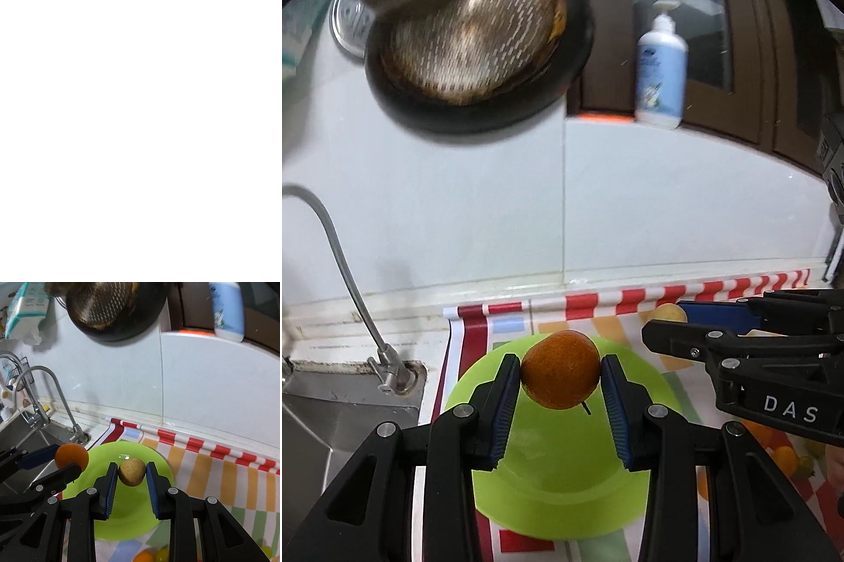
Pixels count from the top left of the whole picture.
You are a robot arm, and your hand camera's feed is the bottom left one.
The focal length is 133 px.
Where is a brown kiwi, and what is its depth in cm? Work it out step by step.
Pixel: (132, 472)
Edge pixels: (132, 457), (132, 487)
Size in pixels = 487 - 457 = 30 px
True size ≈ 2.7 cm
Distance = focal length × true size / size in pixels = 133 × 2.7 / 30 = 12.0 cm
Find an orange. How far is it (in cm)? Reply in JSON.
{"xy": [71, 455], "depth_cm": 13.2}
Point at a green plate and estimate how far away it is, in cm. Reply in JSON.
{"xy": [130, 516], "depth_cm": 19.4}
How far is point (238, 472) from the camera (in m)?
0.217
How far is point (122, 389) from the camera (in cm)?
31.1
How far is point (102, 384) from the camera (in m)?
0.331
